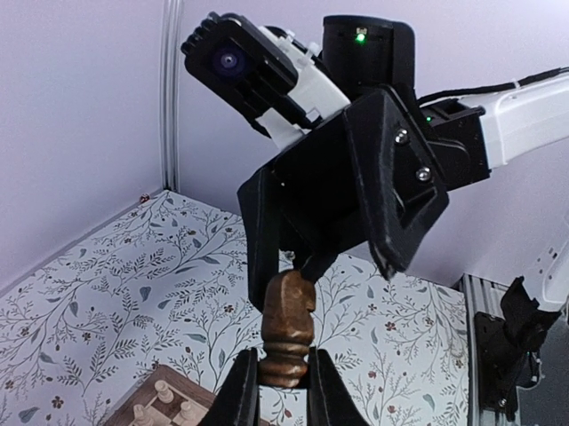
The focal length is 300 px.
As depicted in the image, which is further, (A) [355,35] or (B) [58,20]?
(B) [58,20]

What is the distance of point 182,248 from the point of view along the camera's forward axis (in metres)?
0.528

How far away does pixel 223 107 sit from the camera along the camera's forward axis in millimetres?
618

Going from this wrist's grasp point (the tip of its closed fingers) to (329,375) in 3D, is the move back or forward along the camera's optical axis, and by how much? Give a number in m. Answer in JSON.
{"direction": "back", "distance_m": 0.021}

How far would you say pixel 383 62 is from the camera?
184 mm

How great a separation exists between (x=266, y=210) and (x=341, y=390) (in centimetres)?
8.7

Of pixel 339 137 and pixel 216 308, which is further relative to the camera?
pixel 216 308

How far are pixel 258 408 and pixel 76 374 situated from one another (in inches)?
14.58

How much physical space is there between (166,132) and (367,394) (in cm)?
67.2

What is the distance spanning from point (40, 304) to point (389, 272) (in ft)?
1.647

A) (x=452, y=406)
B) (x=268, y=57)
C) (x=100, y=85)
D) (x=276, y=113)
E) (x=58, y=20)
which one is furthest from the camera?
(x=100, y=85)

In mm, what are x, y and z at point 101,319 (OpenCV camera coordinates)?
(-258, 160, 362)

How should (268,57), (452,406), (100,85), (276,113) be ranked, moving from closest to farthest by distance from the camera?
(268,57)
(276,113)
(452,406)
(100,85)

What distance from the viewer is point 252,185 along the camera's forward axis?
15.6 cm

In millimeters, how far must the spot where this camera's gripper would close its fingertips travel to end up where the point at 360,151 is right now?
80

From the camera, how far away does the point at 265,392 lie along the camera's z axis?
6.8 centimetres

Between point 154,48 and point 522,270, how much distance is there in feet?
3.074

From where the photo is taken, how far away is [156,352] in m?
0.340

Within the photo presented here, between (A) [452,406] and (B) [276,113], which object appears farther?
(A) [452,406]

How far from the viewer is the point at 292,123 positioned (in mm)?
158

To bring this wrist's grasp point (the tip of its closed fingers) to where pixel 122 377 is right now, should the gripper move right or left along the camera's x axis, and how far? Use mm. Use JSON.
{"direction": "left", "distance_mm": 196}

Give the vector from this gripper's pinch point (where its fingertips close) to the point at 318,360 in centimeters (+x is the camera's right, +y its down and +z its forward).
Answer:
(1.0, -0.8, -1.4)

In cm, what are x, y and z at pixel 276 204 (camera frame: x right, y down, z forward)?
(-0.2, -0.2, 14.8)

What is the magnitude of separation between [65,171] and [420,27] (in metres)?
0.673

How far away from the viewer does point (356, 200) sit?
0.162 metres

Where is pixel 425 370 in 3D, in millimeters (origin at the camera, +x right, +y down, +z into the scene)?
(204, 231, 357)

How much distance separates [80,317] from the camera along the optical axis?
356 mm
